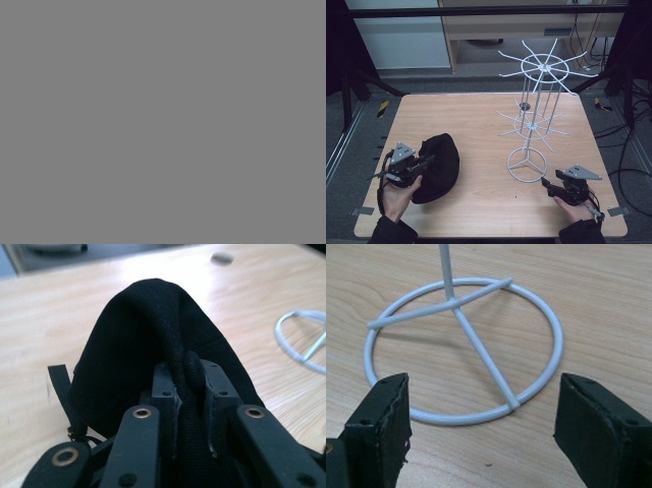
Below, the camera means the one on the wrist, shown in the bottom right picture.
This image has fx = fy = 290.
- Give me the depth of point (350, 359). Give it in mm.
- approx. 197 mm
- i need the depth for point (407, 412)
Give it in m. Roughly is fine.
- approx. 0.09 m
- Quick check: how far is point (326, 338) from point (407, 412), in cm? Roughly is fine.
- approx. 16 cm
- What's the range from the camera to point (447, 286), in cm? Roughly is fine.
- approx. 18 cm
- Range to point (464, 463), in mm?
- approx. 149 mm
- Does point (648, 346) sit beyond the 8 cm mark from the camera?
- yes
